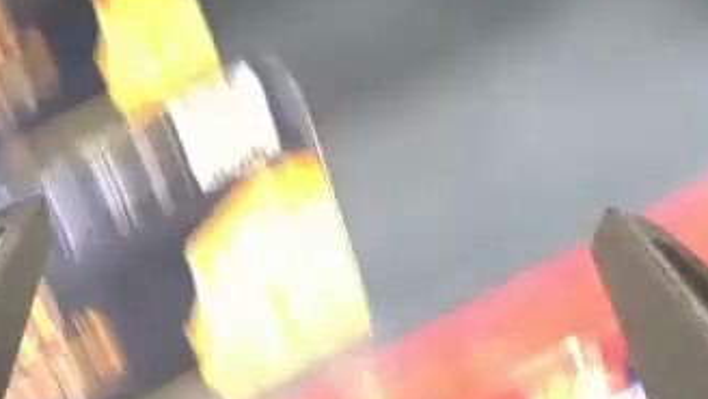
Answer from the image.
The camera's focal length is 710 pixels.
Query: Range to pixel (698,303)?
Result: around 99 mm
Query: how far away is pixel (529,309) from the camera in this shot
Result: around 280 mm
Query: the camera and pixel (391,203) more than 200 mm apart? (yes/no)
Result: yes
Query: Depth reading at pixel (532,180)?
Result: around 319 mm
